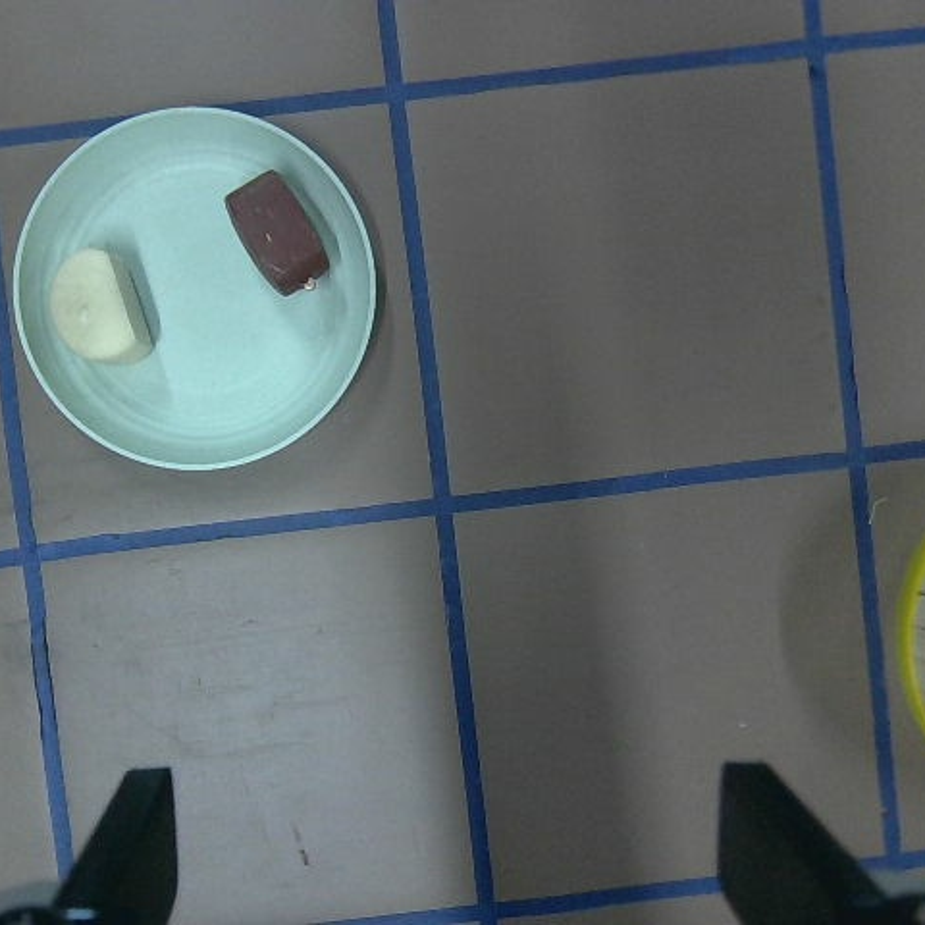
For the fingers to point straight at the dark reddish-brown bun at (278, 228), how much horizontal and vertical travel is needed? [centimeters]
6.2 to the left and 14.9 up
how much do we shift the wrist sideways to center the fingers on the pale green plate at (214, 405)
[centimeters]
10.3 to the left
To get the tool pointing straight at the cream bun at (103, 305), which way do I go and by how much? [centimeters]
15.7 to the left and 10.9 up
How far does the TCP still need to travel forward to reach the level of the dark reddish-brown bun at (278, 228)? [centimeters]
32.8
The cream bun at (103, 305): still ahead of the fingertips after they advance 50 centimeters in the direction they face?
no
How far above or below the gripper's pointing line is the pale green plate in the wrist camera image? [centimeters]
5.4 up
